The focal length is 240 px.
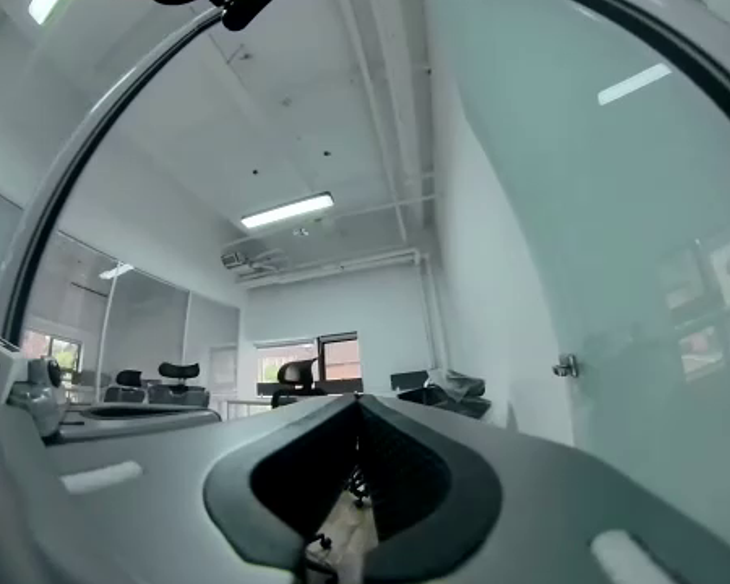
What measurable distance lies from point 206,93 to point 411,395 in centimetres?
365.7

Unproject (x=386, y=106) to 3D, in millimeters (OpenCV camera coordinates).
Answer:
(252, -2110, 2359)

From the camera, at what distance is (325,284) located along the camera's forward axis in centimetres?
473.0

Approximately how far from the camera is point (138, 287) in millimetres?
2614

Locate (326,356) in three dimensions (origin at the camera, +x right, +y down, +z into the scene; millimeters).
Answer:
(-706, 1194, 4474)

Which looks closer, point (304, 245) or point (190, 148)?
point (190, 148)

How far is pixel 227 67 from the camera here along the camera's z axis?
158.1 centimetres

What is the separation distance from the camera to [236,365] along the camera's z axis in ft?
14.29

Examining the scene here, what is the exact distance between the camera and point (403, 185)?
3659 mm

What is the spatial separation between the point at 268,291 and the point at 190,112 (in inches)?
140.26

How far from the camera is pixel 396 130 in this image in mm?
2675

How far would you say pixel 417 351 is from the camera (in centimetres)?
391.9

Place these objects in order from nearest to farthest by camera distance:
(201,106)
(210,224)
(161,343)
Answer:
1. (201,106)
2. (161,343)
3. (210,224)

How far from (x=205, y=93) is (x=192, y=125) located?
49.9 cm

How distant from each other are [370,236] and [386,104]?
2539 mm

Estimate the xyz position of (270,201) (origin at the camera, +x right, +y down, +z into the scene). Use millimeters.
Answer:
(-1556, -1463, 3709)

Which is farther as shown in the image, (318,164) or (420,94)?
(318,164)

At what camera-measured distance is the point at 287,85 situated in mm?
2012

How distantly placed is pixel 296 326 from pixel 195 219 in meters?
2.66

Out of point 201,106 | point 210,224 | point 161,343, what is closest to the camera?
point 201,106

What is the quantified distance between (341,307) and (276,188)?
2334mm

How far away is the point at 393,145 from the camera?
2891 millimetres

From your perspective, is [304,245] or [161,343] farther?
[304,245]
